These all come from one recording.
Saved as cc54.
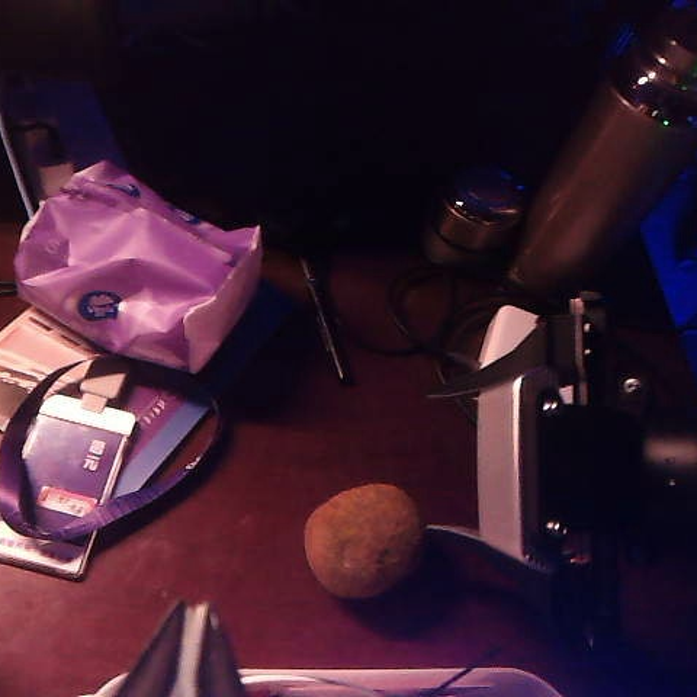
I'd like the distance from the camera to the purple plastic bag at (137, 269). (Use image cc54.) From the lens, the purple plastic bag at (137, 269) is about 40.3 cm away.
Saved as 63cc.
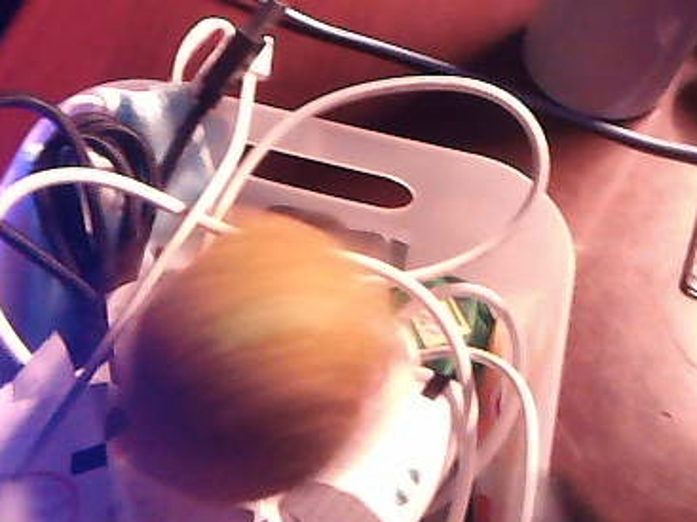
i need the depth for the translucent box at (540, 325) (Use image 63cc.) The distance between the camera and the translucent box at (540, 325) comes out to 22.1 cm.
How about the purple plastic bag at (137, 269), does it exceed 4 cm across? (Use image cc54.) yes
